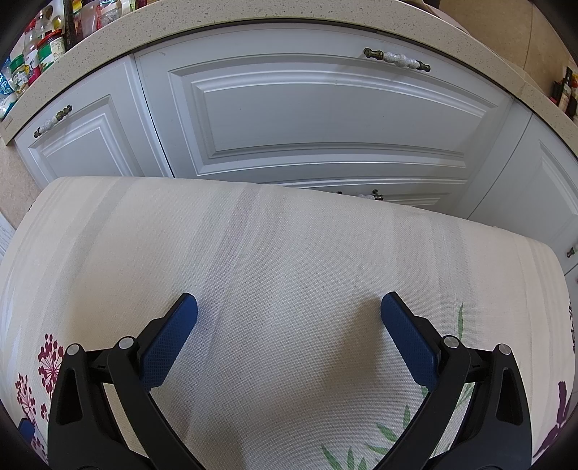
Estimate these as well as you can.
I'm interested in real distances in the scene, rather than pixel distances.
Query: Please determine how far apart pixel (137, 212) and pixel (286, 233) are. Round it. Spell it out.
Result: Twelve centimetres.
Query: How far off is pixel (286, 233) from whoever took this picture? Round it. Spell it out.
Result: Fourteen centimetres.
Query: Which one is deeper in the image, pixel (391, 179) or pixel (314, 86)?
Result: Pixel (391, 179).
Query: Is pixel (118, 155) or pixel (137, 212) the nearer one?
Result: Pixel (137, 212).
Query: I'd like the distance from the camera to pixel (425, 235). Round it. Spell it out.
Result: Fourteen centimetres.
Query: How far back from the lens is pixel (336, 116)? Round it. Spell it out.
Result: Thirty-three centimetres.
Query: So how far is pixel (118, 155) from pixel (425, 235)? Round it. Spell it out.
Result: Forty-five centimetres.
